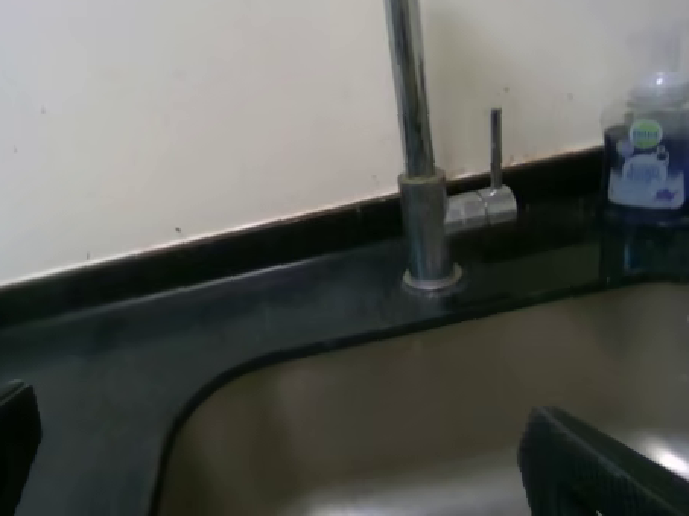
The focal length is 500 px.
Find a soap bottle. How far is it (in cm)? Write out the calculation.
Pixel: (662, 122)
Edge pixels: (660, 34), (660, 226)
Apparent span = 226 - 34 = 192 px
Actual span ≈ 15.8 cm
Distance from the camera = focal length · actual span / apparent span = 500 · 15.8 / 192 = 41.1 cm
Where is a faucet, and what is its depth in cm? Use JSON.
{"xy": [438, 218], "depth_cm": 39.4}
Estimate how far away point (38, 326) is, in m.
0.513
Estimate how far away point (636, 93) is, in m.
0.414
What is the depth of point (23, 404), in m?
0.092
